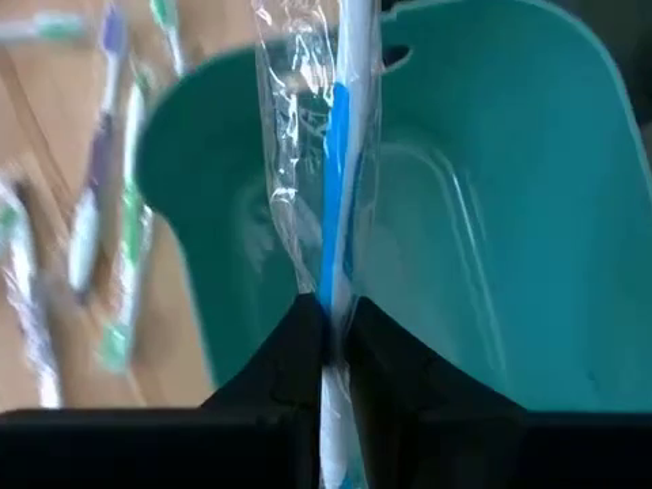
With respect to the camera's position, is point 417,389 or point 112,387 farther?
point 112,387

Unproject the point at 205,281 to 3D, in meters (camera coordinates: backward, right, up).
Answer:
(-0.216, -0.060, -0.019)

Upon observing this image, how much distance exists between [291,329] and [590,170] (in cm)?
17.3

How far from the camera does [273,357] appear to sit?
0.072m

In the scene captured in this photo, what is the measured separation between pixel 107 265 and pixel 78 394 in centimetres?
8.3

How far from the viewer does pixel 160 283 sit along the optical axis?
10.66 inches

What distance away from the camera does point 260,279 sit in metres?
0.274

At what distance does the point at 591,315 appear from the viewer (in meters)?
0.220

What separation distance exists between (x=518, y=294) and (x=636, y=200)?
0.099 m

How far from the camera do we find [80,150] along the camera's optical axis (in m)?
0.272

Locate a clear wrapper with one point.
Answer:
[332,136]

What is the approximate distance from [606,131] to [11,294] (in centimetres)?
32.9

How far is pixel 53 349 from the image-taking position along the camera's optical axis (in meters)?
0.260

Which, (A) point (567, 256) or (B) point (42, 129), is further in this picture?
(B) point (42, 129)

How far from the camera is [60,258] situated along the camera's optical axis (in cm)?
26.4

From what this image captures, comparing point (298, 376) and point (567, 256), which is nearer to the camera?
point (298, 376)

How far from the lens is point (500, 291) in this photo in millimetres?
285

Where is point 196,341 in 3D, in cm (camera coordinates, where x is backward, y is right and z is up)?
(-27.3, -8.3, -6.2)
